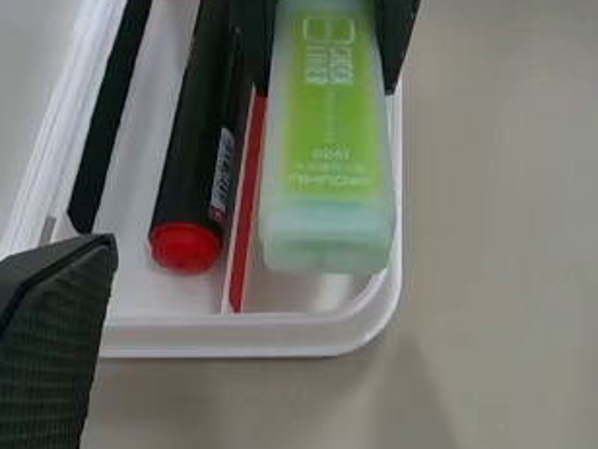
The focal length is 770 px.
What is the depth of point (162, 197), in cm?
19.5
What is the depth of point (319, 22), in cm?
16.7
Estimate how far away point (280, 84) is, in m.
0.158
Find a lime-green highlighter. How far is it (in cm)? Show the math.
Position in the image: (329, 185)
Opposite edges: (268, 101), (385, 101)
Size in pixels = 385 - 268 = 117 px
Physical size ≈ 2.3 cm
Depth = focal length · physical size / size in pixels = 770 · 2.3 / 117 = 15.1 cm
